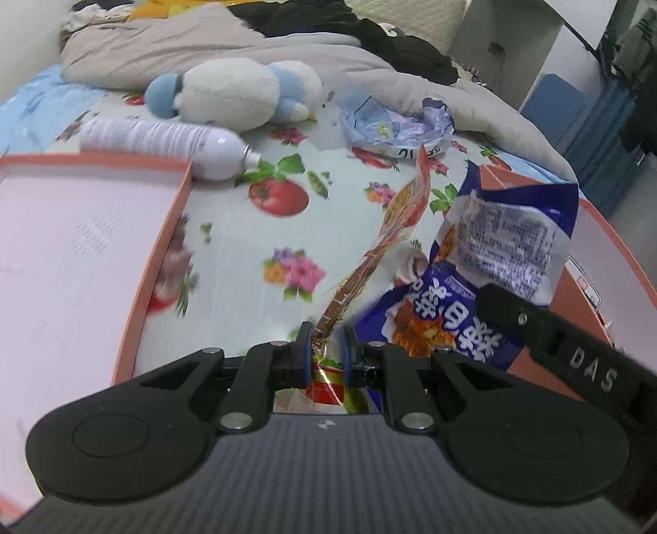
> The surface at column 368, row 67 is less than 100 cm from camera, true?
Yes
> Find the real distance, not the image one, between the surface at column 261, row 372 and the surface at column 473, row 133.
81.6 cm
> the depth at the surface at column 170, row 355?
19.4 cm
